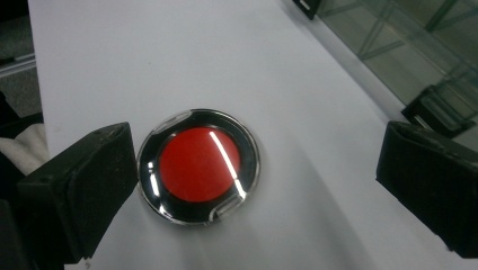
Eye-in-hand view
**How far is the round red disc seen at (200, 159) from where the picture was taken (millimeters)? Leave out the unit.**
124

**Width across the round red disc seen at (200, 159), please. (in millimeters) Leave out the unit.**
40

